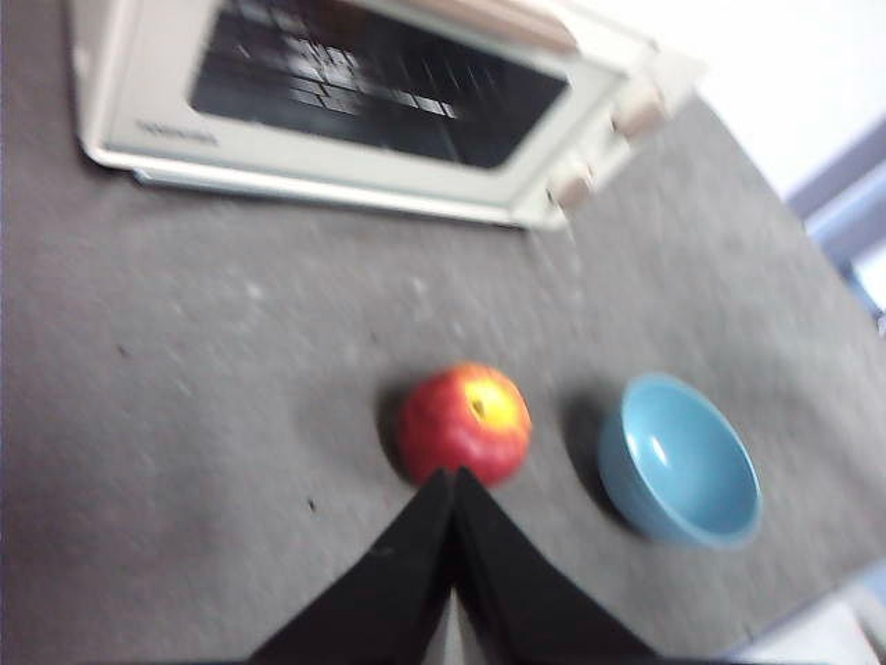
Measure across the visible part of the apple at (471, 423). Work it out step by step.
Physical size ≈ 7.8 cm
Edge pixels: (395, 422), (531, 425)
Size in pixels = √((531 - 395)² + (425 - 422)²) = 136 px
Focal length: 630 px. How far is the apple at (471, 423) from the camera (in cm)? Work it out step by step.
Distance from the camera = focal length · physical size / size in pixels = 630 · 7.8 / 136 = 36.1 cm
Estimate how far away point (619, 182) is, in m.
0.75
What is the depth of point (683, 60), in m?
0.42
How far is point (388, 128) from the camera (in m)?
0.40
